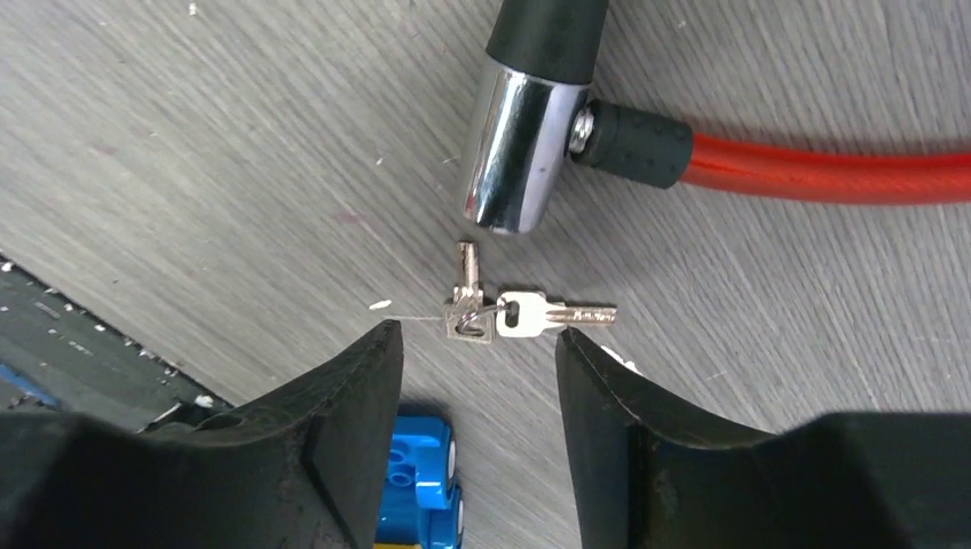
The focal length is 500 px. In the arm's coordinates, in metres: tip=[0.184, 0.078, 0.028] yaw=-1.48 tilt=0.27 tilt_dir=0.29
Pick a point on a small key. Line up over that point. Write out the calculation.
Small key: at (541, 315)
Spot straight below the gripper: (482, 291)
Offset right in the image: about 0.020 m
Offset up in the image: about -0.009 m
Image right, in the arm's axes = (cos(yaw), sin(yaw)) = (cos(-1.48), sin(-1.48)) = (0.091, -0.996)
Image up, in the arm's axes = (-sin(yaw), cos(yaw)) = (0.996, 0.091)
Move = offset right * image right + offset up * image up = 0.020 * (0.091, -0.996) + (-0.009) * (0.996, 0.091) = (-0.007, -0.021) m
Target = tip + move = (0.184, 0.078) + (-0.007, -0.021) = (0.177, 0.057) m
Length of the move = sqrt((-0.007)^2 + (-0.021)^2) = 0.022 m
Lined up to begin with (within 0.02 m)? 0.022 >= 0.02, so no
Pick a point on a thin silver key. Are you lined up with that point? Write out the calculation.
Thin silver key: at (470, 320)
Spot straight below the gripper: (482, 291)
Offset right in the image: about -0.004 m
Offset up in the image: about -0.014 m
Image right, in the arm's axes = (cos(yaw), sin(yaw)) = (cos(-1.48), sin(-1.48)) = (0.091, -0.996)
Image up, in the arm's axes = (-sin(yaw), cos(yaw)) = (0.996, 0.091)
Move = offset right * image right + offset up * image up = -0.004 * (0.091, -0.996) + (-0.014) * (0.996, 0.091) = (-0.014, 0.003) m
Target = tip + move = (0.184, 0.078) + (-0.014, 0.003) = (0.170, 0.081) m
Length of the move = sqrt((-0.014)^2 + 0.003^2) = 0.014 m
Lined up (within 0.02 m)? 0.014 < 0.02, so yes
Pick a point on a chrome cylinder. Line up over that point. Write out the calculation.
Chrome cylinder: at (527, 105)
Spot straight below the gripper: (482, 291)
Offset right in the image: about 0.011 m
Offset up in the image: about 0.069 m
Image right, in the arm's axes = (cos(yaw), sin(yaw)) = (cos(-1.48), sin(-1.48)) = (0.091, -0.996)
Image up, in the arm's axes = (-sin(yaw), cos(yaw)) = (0.996, 0.091)
Move = offset right * image right + offset up * image up = 0.011 * (0.091, -0.996) + 0.069 * (0.996, 0.091) = (0.070, -0.005) m
Target = tip + move = (0.184, 0.078) + (0.070, -0.005) = (0.254, 0.073) m
Length of the move = sqrt(0.070^2 + (-0.005)^2) = 0.070 m
Lined up to begin with (within 0.02 m)? 0.070 >= 0.02, so no
